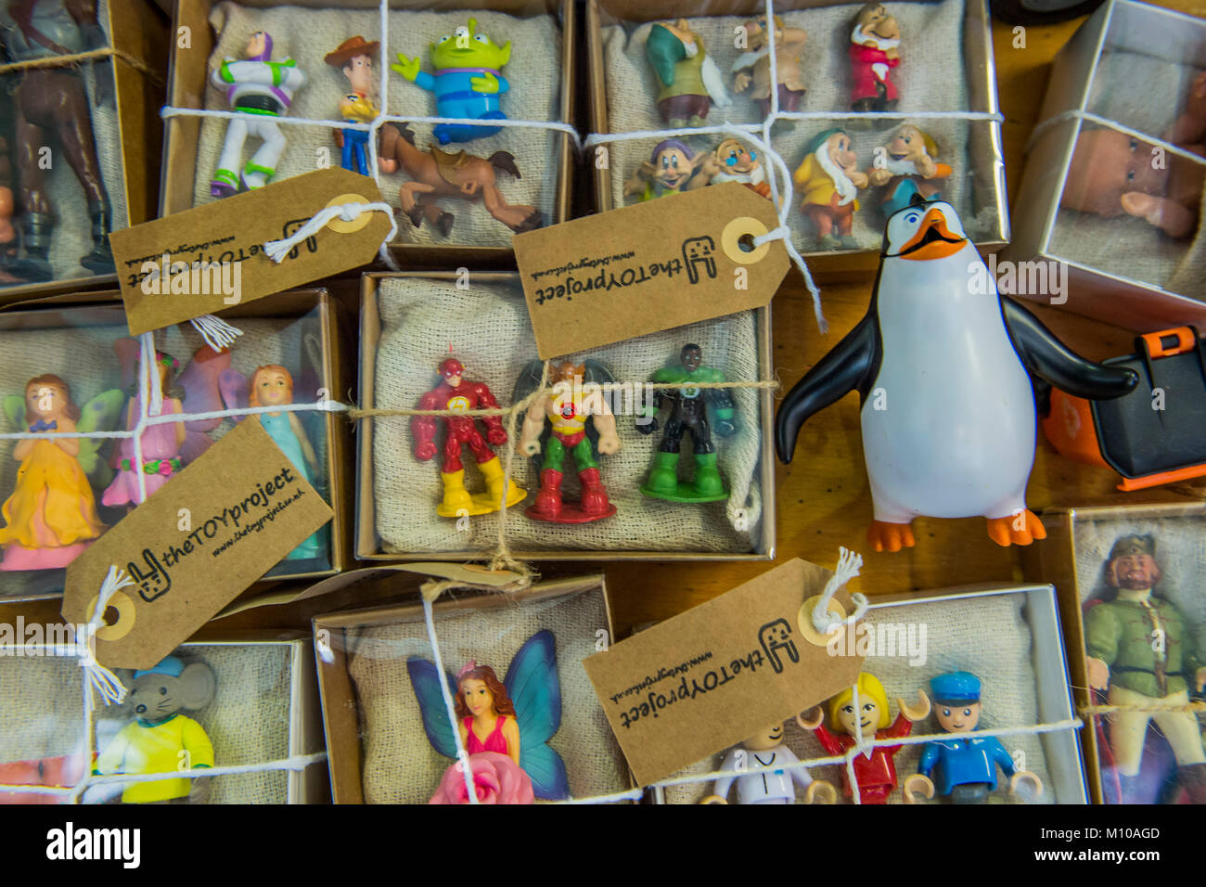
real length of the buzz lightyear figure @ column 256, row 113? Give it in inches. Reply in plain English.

I'd guess 2.3 inches.

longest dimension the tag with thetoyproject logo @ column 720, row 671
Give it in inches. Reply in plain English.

I make the tag with thetoyproject logo @ column 720, row 671 about 3.4 inches.

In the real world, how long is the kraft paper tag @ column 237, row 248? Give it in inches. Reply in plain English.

Approximately 3.6 inches.

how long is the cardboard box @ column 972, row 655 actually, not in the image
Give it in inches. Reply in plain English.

I make the cardboard box @ column 972, row 655 about 6.1 inches.

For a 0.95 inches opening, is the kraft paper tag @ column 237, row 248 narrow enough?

Nope

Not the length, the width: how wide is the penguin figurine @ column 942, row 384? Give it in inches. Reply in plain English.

It's about 4.7 inches across.

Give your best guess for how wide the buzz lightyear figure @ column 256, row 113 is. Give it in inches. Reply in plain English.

roughly 1.0 inches

